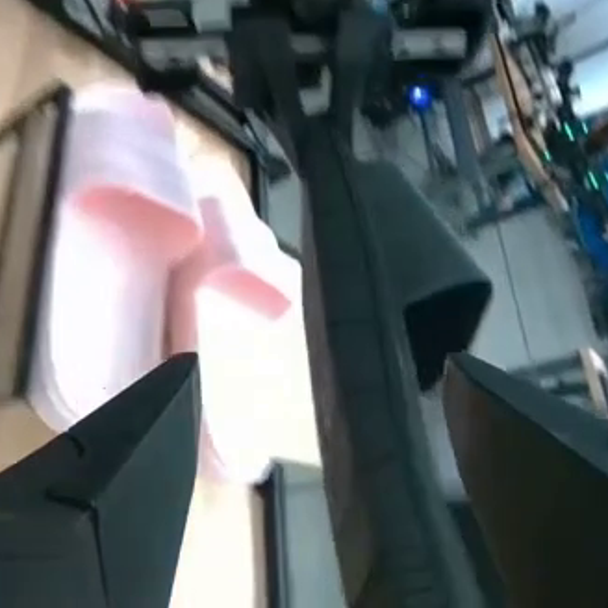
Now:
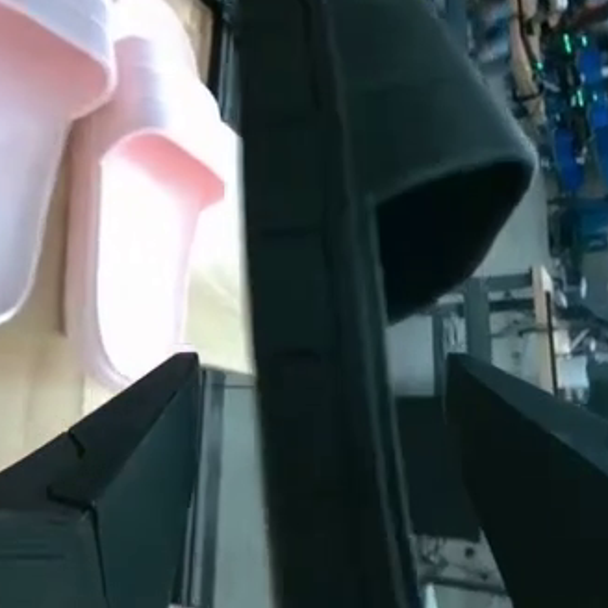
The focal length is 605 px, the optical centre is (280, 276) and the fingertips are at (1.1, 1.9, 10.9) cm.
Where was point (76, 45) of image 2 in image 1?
[176, 210]
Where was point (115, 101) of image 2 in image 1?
[201, 247]
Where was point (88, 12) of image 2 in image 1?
[180, 184]
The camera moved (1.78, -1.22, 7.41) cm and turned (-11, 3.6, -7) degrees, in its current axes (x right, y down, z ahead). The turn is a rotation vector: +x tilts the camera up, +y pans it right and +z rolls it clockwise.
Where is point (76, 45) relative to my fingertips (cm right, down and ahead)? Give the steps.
In image 1: (176, 210)
Lens distortion: small
Without the rotation = (176, 210) rotated by (11, -3.6, 7) degrees = (148, 71)
Parallax in x = 148 − 76 = 72 px
Pixels from centre = 148 − 280 = -132 px
Depth = (focal length × move right − pixels from centre × move ahead) ÷ parallax = (605 × 1.78 − (-132) × 7.41) ÷ 72 = (1076.9 − (-978.12)) ÷ 72 = 2055.02 ÷ 72 = 28.5 cm
Right of the camera = (x − centre x) × depth ÷ focal length = (76 − 280) × 28.5 ÷ 605 = -9.6 cm
Down from the camera = (y − centre y) × depth ÷ focal length = (45 − 276) × 28.5 ÷ 605 = -10.9 cm
From the fingertips = (right, down, depth) − fingertips = (-9.6, -10.9, 28.5) − (1.1, 1.9, 10.9) = (-10.7, -12.8, 17.6) cm
Between the fingers? no
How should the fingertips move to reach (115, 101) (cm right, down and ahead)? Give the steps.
In image 1: (201, 247)
Lens distortion: small
Without the rotation = (201, 247) rotated by (11, -3.6, 7) degrees = (171, 115)
Parallax in x = 171 − 115 = 56 px
Pixels from centre = 171 − 280 = -109 px
Depth = (focal length × move right − pixels from centre × move ahead) ÷ parallax = (605 × 1.78 − (-109) × 7.41) ÷ 56 = (1076.9 − (-807.69)) ÷ 56 = 1884.59 ÷ 56 = 33.7 cm
Right of the camera = (x − centre x) × depth ÷ focal length = (115 − 280) × 33.7 ÷ 605 = -9.2 cm
Down from the camera = (y − centre y) × depth ÷ focal length = (101 − 276) × 33.7 ÷ 605 = -9.7 cm
From the fingertips = (right, down, depth) − fingertips = (-9.2, -9.7, 33.7) − (1.1, 1.9, 10.9) = (-10.3, -11.6, 22.8) cm
Between the fingers? no
